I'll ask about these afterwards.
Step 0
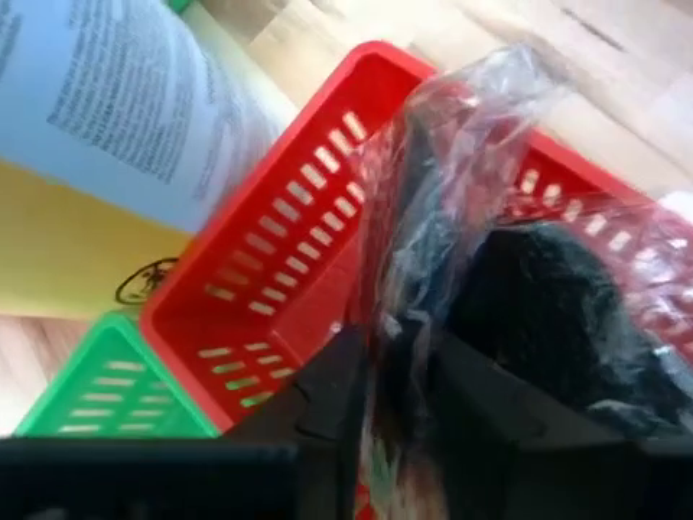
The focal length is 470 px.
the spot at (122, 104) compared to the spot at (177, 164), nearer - The spot at (122, 104)
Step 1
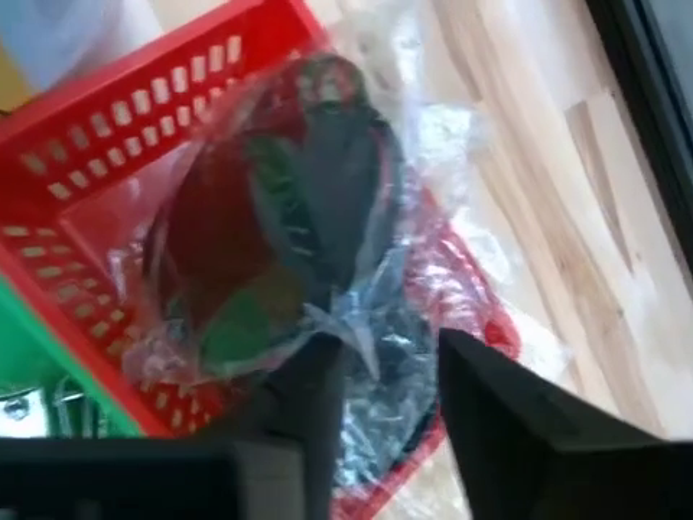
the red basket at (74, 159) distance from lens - 6 inches
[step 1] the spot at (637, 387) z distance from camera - 11 inches
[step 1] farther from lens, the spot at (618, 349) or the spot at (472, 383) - The spot at (618, 349)
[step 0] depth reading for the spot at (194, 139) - 5 inches
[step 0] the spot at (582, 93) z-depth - 7 inches
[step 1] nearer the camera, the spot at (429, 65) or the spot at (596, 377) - The spot at (429, 65)
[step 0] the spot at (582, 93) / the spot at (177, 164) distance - 6 inches
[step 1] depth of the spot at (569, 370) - 10 inches
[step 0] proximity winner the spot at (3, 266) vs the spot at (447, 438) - The spot at (447, 438)
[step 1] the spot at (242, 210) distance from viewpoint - 5 inches
